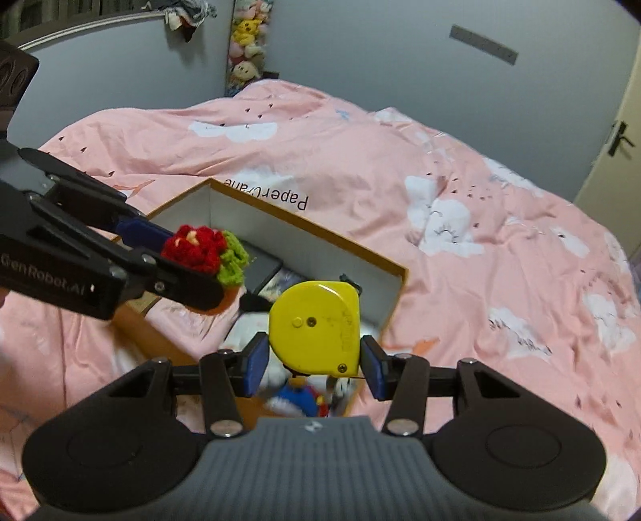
From the camera's point of view, is the pink bed cover at [481, 200] or the yellow tape measure at [317, 325] farther away?
1: the yellow tape measure
2: the pink bed cover
2

How much farther into the scene does the spot at [250, 103] lie than the spot at [392, 142]?
1: 155mm
2: 320mm
1

From where the camera stands, is the spot at [513, 391] or the spot at [565, 176] closer?
1: the spot at [513, 391]
2: the spot at [565, 176]
1

Which one is farther, camera-wise: the spot at [310, 290] or the spot at [354, 18]?
1: the spot at [310, 290]
2: the spot at [354, 18]
2

The spot at [179, 61] — depth?
1: 2551mm
2: 1343mm
3: 4846mm
4: 9205mm
2

What is the true 3D distance from the yellow tape measure at [317, 325] to the spot at [565, 176]?
1: 1459mm
2: 1032mm
3: 2920mm
4: 2064mm
4

